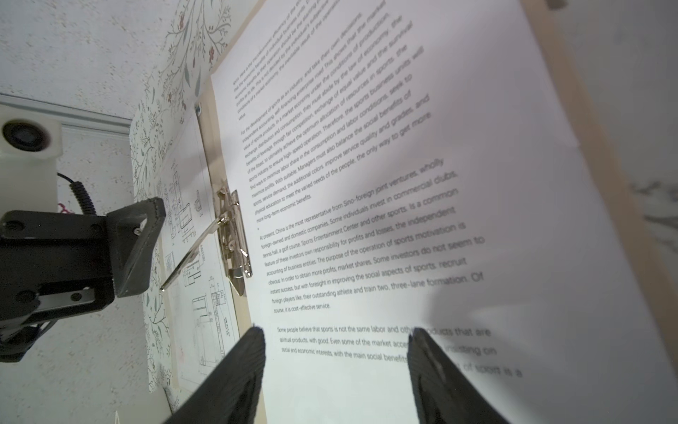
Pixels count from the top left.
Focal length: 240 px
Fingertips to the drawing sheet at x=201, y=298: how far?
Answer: It's 24.5 centimetres.
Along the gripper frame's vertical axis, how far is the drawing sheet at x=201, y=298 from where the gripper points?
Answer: It's 12.6 centimetres down in the gripper's frame.
